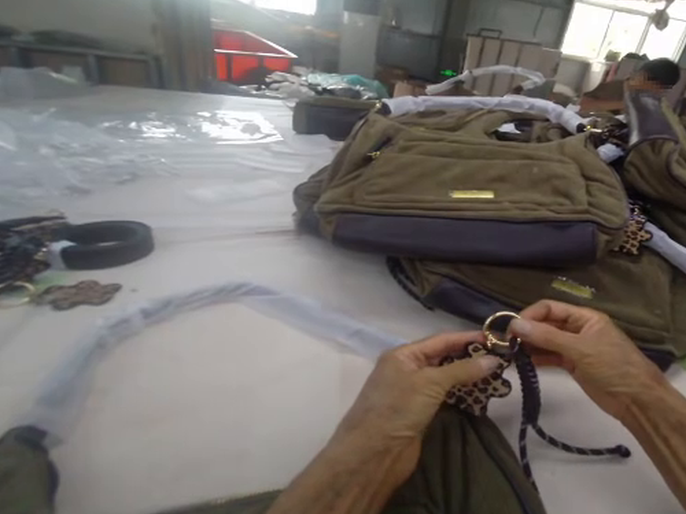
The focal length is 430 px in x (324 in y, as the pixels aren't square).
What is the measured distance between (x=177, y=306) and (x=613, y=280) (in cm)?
43.6

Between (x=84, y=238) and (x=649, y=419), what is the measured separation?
61.2 centimetres

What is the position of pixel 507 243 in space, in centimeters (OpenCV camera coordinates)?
(15.1, -1.4, 38.5)

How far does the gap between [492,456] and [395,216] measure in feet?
0.844

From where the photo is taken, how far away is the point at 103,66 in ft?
7.464

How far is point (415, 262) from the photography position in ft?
1.417

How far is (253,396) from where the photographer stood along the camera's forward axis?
1.327 ft

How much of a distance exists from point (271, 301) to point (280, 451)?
18.4 centimetres

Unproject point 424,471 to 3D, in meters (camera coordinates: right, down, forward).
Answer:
(0.055, 0.177, 0.305)

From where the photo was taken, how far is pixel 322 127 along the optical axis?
1.163 m

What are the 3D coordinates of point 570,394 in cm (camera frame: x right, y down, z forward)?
(20.0, 16.5, 37.6)

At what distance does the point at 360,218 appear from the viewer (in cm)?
43.2

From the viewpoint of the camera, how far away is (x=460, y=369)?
29.5 cm

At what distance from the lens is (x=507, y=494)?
0.270 metres

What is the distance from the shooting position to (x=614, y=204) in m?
0.367

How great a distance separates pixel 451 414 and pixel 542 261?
0.594 ft

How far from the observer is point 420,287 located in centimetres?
42.8
